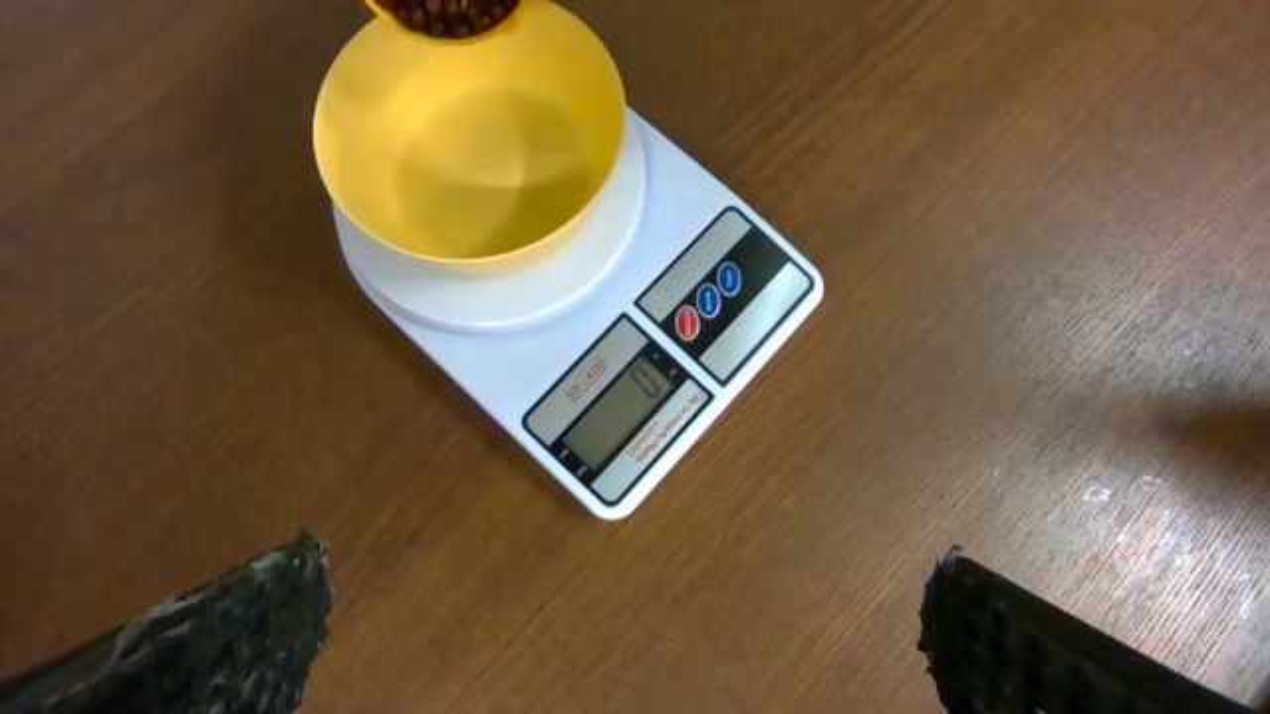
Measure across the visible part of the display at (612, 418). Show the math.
Real span ≈ 5.2 cm
Edge pixels: (579, 455), (658, 369)
Span in the image = √((658 - 579)² + (455 - 369)²) = 117 px
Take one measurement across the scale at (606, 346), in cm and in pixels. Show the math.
Real span ≈ 15.1 cm
Edge pixels: (460, 384), (683, 153)
Span in the image = √((683 - 460)² + (384 - 153)²) = 321 px
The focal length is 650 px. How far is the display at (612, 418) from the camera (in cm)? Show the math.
Distance from the camera = focal length × real span / span in the image = 650 × 5.2 / 117 = 28.9 cm
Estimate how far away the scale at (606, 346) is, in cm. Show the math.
Distance from the camera = focal length × real span / span in the image = 650 × 15.1 / 321 = 30.6 cm
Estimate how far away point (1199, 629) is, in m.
0.28
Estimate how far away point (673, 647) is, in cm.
27.9
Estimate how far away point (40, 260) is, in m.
0.32
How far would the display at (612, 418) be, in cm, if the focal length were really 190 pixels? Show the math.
Distance from the camera = focal length × real span / span in the image = 190 × 5.2 / 117 = 8.4 cm
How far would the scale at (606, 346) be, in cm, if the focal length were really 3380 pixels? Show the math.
Distance from the camera = focal length × real span / span in the image = 3380 × 15.1 / 321 = 159.0 cm
